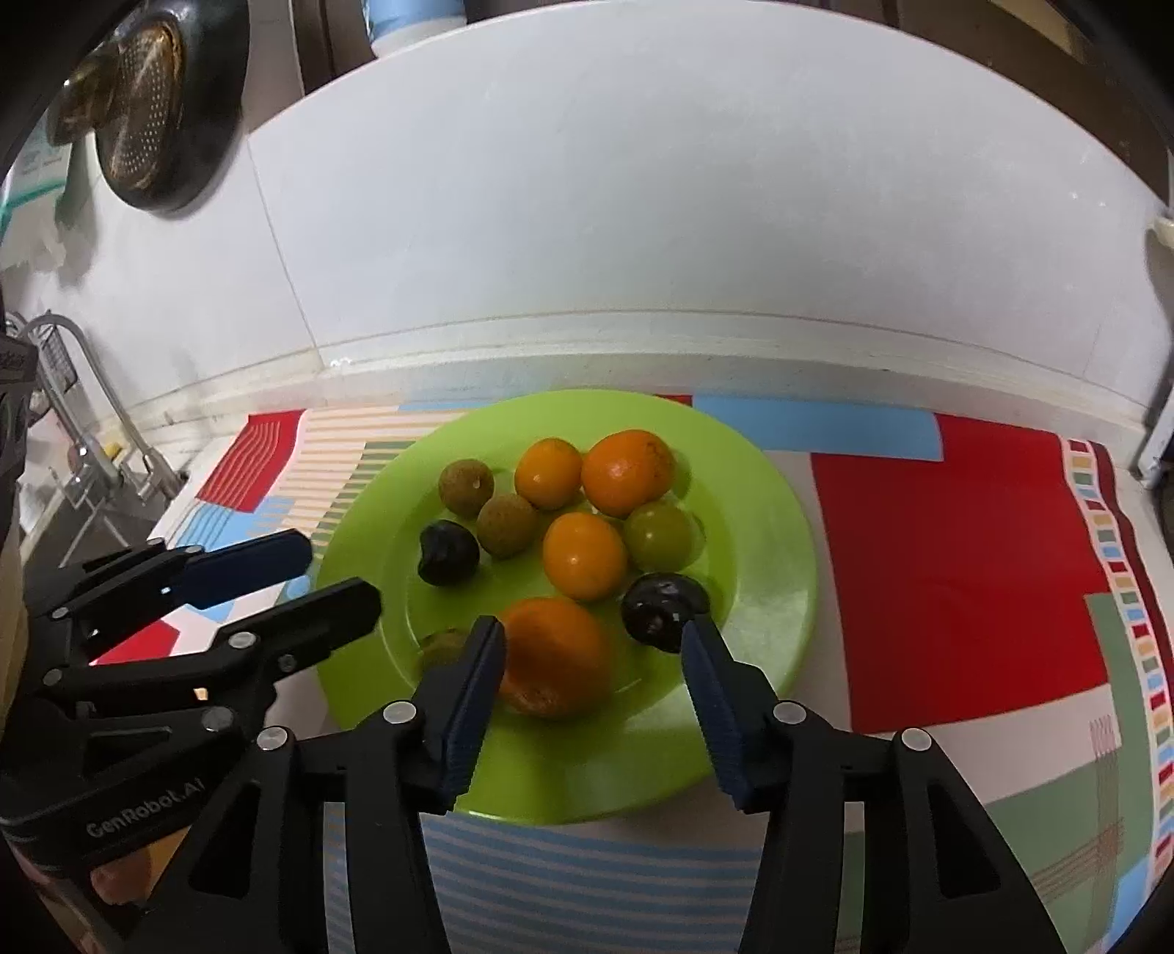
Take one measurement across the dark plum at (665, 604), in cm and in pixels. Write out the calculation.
Physical size ≈ 2.8 cm
Opposite edges: (636, 640), (689, 577)
Size in pixels = √((689 - 636)² + (640 - 577)²) = 82 px
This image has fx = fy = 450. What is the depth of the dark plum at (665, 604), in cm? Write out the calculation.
Distance = focal length · physical size / size in pixels = 450 · 2.8 / 82 = 15.4 cm
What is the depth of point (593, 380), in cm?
26.1
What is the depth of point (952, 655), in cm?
14.0
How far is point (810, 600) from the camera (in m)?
0.151
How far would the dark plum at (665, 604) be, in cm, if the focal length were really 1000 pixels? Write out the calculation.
Distance = focal length · physical size / size in pixels = 1000 · 2.8 / 82 = 34.1 cm
